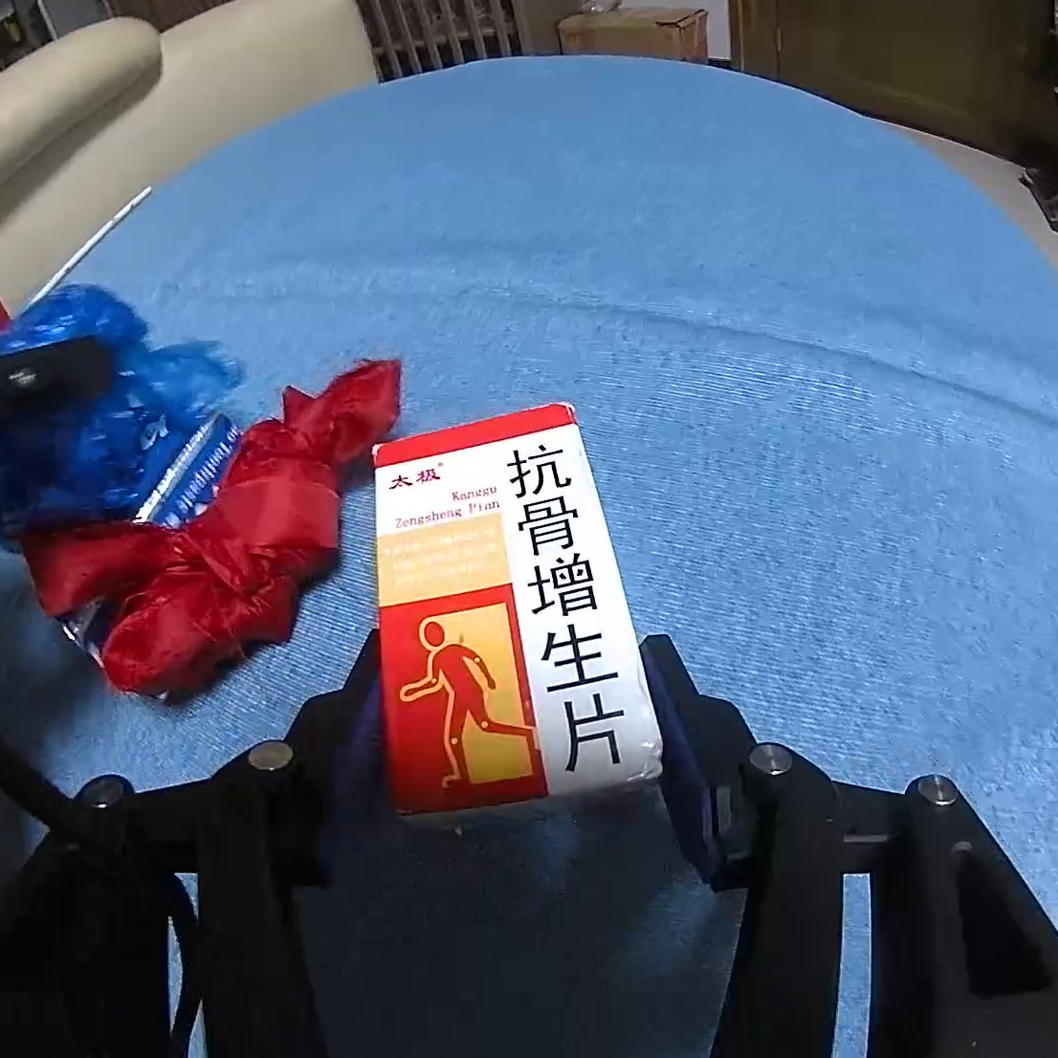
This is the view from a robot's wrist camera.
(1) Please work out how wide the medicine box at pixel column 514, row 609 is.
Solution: 4.5 cm.
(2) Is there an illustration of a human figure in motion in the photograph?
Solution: Yes, a running human figure is depicted.
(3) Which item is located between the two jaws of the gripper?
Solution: A box printed with Chinese characters is between the jaws.
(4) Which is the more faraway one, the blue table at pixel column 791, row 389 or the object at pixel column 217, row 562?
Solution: The blue table.
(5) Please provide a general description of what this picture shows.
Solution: The picture shows a black gripper at a red and white box with Chinese characters, above a surface covered in blue cloth, with crumpled red fabric and shiny blue material to the left.
